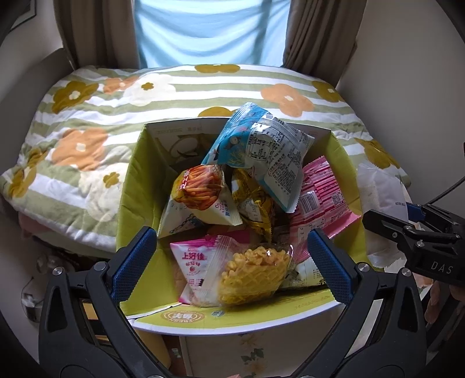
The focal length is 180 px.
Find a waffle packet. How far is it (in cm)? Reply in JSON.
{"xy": [255, 142], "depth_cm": 18.4}
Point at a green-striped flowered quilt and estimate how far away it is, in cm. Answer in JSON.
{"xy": [81, 155], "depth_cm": 50.5}
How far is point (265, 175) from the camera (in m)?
0.19
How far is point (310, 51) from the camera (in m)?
1.02
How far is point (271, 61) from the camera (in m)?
1.19
